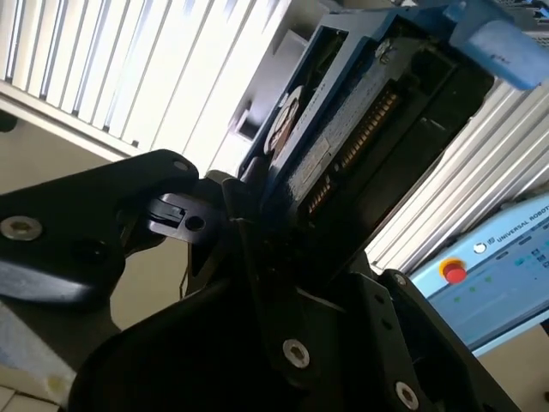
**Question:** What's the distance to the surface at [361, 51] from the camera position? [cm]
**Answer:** 10.3

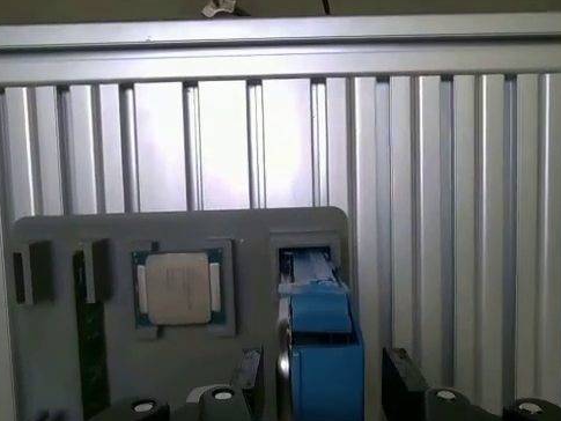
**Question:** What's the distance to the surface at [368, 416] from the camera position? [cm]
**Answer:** 28.9

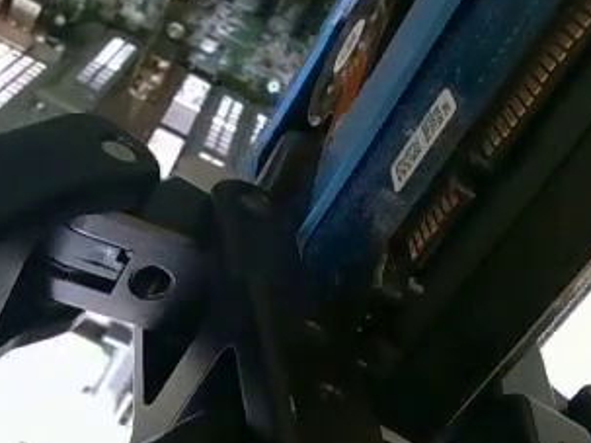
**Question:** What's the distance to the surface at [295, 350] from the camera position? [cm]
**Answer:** 8.4

